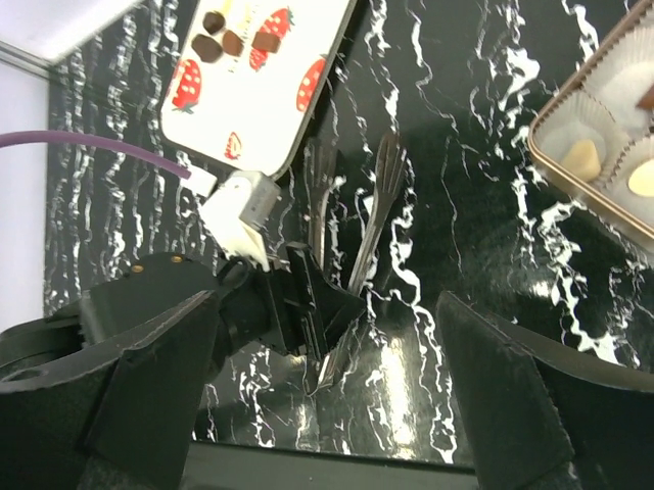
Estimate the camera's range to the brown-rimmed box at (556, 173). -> 30.2 centimetres.
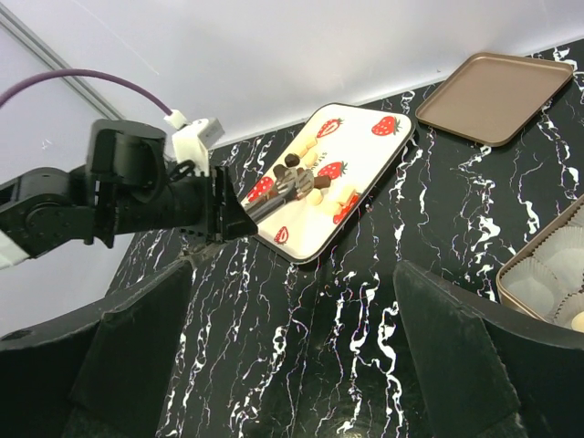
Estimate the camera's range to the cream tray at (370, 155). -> 67.9 centimetres.
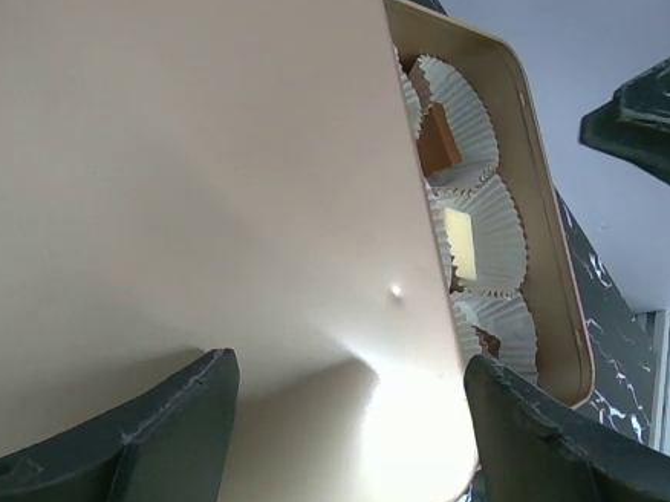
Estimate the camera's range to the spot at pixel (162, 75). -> 15.8 centimetres.
